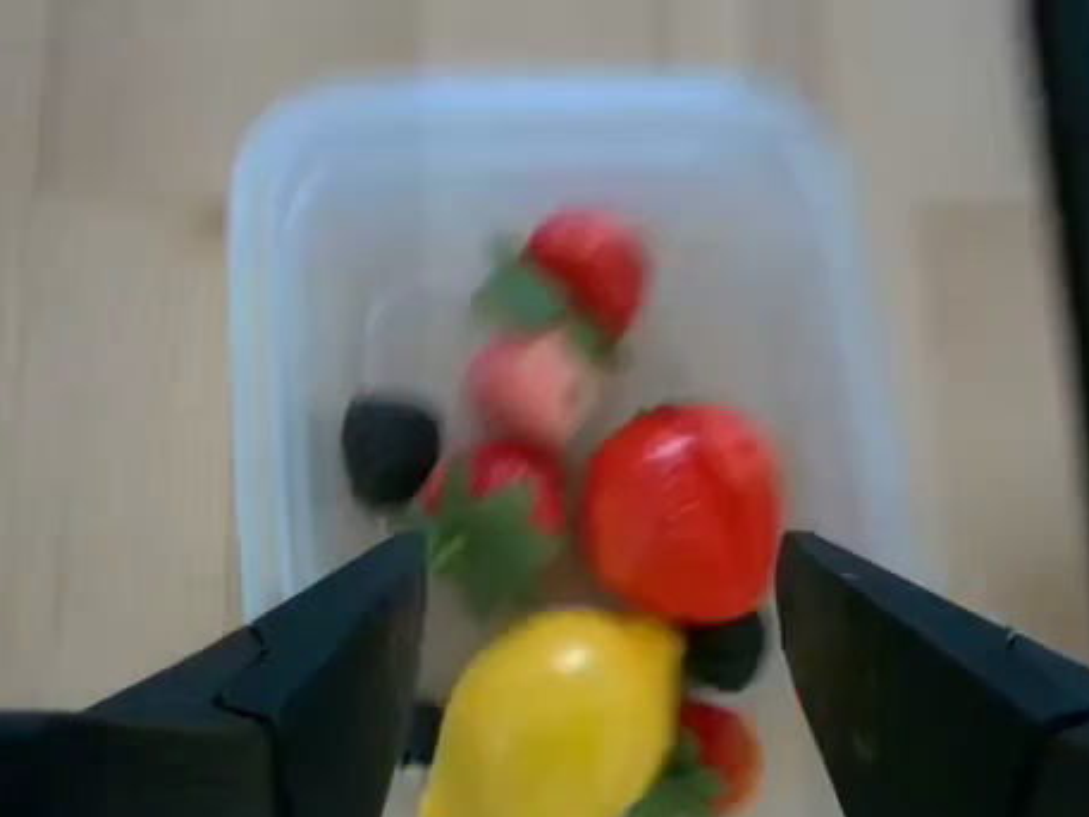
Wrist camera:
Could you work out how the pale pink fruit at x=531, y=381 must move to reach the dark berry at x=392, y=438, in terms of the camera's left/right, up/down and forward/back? 1.2 in to the left, then 0.5 in down, then 0.4 in forward.
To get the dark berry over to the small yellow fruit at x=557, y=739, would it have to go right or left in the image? Right.
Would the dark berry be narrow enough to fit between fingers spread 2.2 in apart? Yes.
